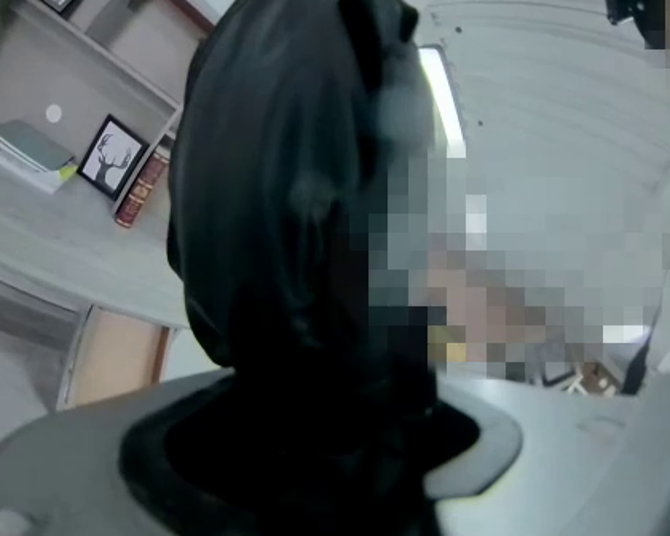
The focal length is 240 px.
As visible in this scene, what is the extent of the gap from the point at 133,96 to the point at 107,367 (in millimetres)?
703

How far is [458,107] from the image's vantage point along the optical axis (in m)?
1.680

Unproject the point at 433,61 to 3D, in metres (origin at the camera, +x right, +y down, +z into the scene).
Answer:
(0.758, -1.493, 1.348)

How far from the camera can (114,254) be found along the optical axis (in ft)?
1.373

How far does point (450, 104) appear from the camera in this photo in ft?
5.449

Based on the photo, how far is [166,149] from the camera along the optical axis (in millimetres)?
491

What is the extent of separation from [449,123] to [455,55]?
2.148 ft

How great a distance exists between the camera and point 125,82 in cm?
39.2

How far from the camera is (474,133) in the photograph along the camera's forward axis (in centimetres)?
226.2

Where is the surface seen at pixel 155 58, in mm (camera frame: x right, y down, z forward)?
(-479, -564, 403)

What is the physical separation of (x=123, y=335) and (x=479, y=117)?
3.040 m

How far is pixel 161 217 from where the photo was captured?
2.266 ft

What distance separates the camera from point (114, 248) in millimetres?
430

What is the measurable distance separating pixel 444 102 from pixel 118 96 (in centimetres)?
221.8
